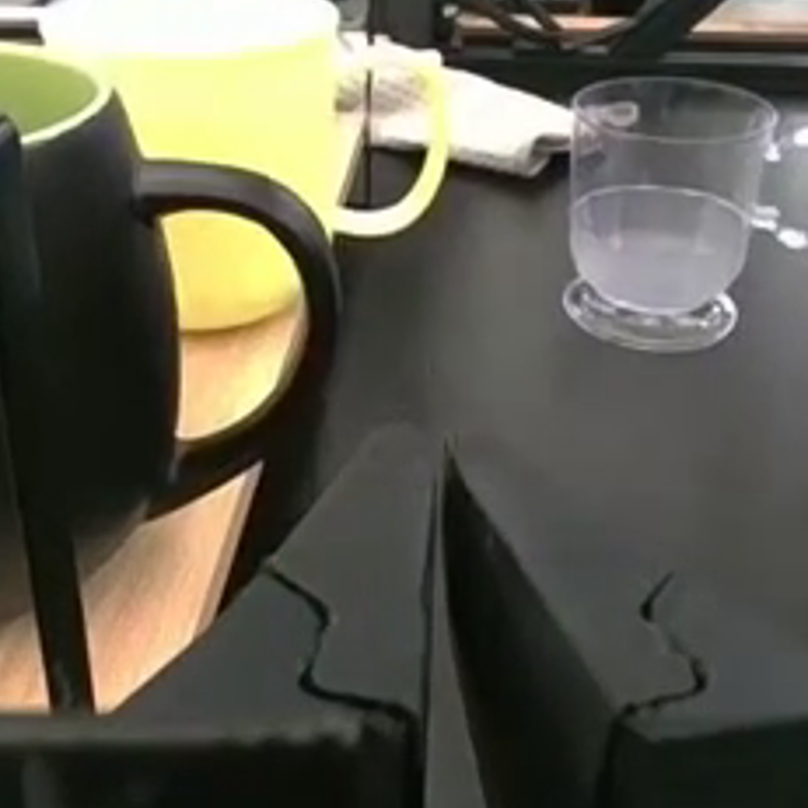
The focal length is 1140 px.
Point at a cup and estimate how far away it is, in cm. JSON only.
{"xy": [680, 148], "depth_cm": 40.5}
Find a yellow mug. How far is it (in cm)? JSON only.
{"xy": [211, 50], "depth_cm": 32.6}
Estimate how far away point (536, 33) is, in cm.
75.9
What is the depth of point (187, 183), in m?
0.240
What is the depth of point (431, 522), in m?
0.084
